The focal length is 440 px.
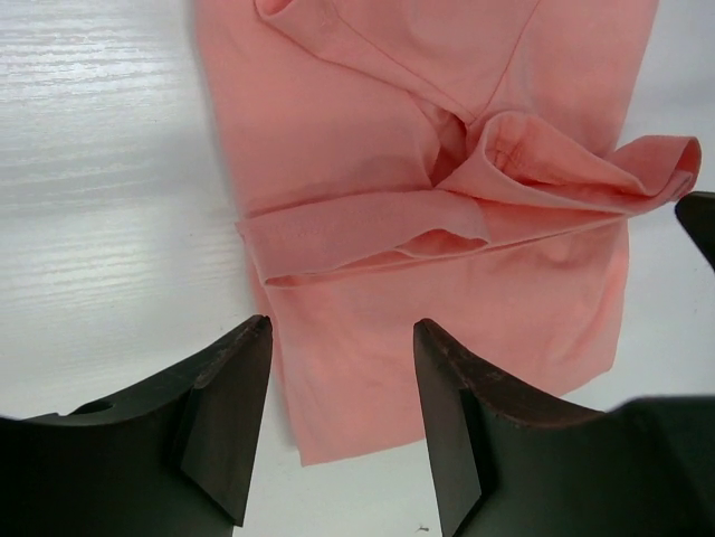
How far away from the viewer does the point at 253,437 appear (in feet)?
0.398

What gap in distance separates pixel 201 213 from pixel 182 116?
4.2 cm

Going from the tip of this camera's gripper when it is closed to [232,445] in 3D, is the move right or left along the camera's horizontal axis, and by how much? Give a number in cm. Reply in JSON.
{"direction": "left", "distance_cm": 2.4}

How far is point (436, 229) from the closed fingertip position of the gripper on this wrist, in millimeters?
72

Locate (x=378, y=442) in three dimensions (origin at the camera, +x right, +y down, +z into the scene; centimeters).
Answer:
(1.2, 11.3, 29.4)

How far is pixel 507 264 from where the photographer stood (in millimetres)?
249

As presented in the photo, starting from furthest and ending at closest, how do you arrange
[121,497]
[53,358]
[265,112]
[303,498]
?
1. [303,498]
2. [53,358]
3. [265,112]
4. [121,497]

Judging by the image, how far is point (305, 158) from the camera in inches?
7.71

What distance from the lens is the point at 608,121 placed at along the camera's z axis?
0.799ft

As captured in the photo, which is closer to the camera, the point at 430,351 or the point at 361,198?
the point at 430,351

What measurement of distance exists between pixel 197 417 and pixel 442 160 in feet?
0.571

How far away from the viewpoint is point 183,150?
0.186 m

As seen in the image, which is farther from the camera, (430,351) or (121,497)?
(430,351)

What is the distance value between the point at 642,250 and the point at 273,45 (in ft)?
0.912

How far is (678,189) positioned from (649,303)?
6.23 inches

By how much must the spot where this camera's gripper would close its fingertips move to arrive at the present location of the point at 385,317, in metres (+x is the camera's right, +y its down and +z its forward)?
(0.020, 0.008, 0.098)

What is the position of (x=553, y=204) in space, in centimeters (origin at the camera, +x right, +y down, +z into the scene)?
(8.8, -3.2, 19.9)

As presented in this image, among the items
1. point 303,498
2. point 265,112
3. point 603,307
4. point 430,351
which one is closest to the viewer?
point 430,351

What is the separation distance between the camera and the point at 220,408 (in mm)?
93

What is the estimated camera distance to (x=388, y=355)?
260 millimetres

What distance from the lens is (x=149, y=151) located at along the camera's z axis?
181mm

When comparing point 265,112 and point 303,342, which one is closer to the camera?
point 265,112

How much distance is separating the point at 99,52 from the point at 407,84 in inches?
4.82

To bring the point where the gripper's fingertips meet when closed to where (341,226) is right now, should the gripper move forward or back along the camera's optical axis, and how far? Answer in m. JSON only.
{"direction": "forward", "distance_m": 0.039}

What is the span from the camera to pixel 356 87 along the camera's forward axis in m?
0.189

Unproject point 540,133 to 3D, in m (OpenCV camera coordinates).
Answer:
(0.085, -0.067, 0.206)

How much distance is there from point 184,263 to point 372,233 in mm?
92
